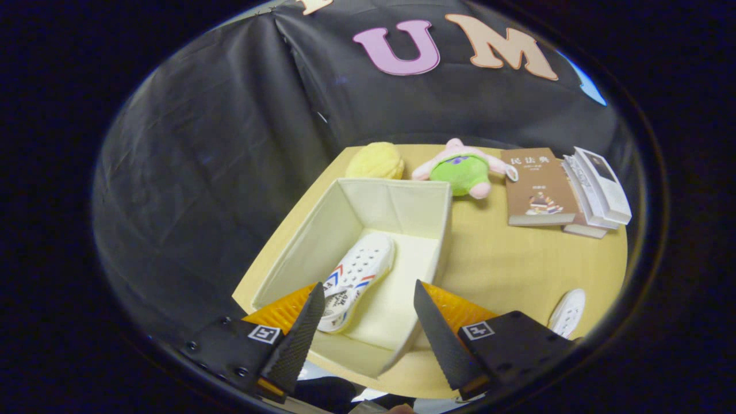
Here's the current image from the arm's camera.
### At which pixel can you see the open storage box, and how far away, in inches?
<322, 230>, 12 inches

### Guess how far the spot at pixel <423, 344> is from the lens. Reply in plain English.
Around 9 inches.

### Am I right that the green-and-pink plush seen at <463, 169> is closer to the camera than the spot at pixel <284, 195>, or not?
yes

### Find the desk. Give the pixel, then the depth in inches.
<517, 264>, 11 inches

